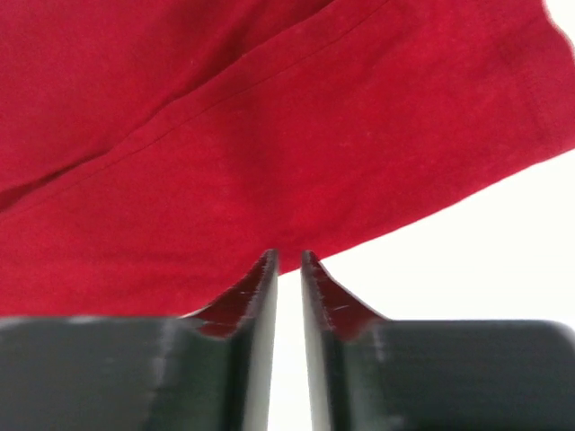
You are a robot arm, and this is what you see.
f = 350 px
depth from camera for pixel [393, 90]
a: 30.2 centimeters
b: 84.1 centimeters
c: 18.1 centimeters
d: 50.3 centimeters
c
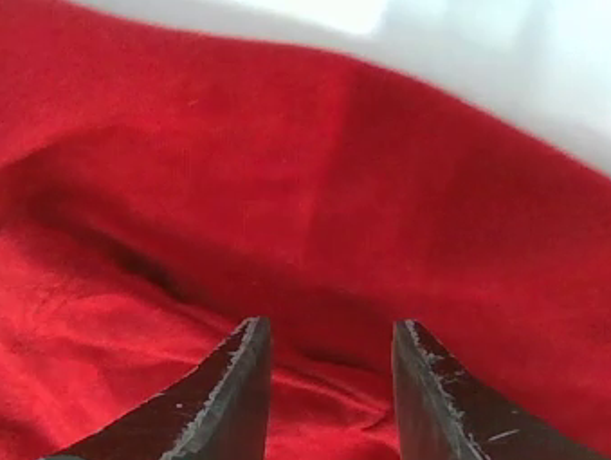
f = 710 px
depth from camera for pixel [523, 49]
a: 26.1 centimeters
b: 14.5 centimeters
b
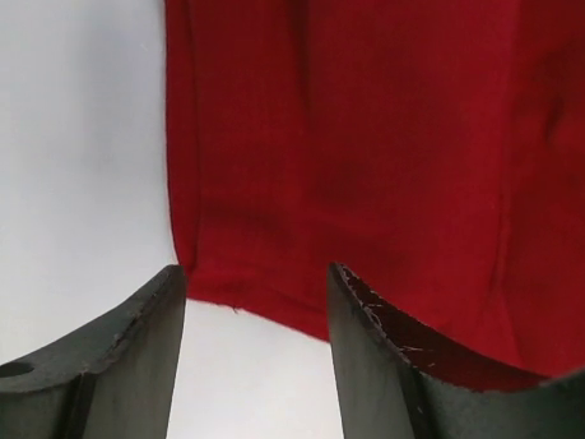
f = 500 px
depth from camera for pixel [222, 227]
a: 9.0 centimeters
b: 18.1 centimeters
b
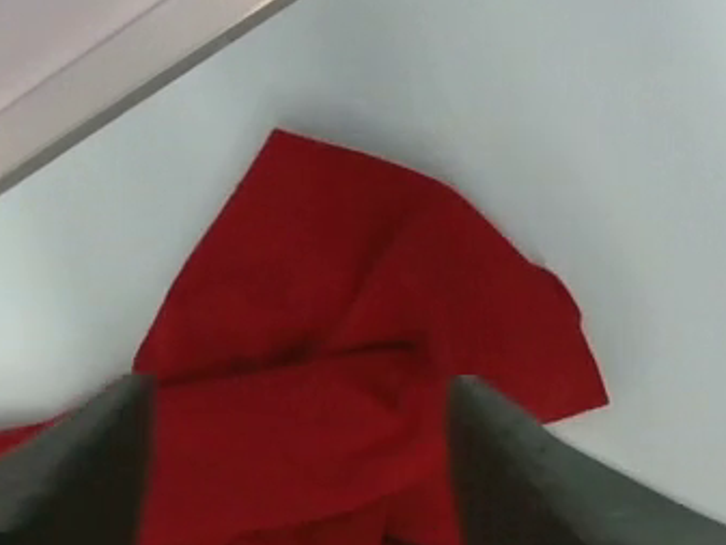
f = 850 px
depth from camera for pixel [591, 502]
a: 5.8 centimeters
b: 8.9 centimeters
b
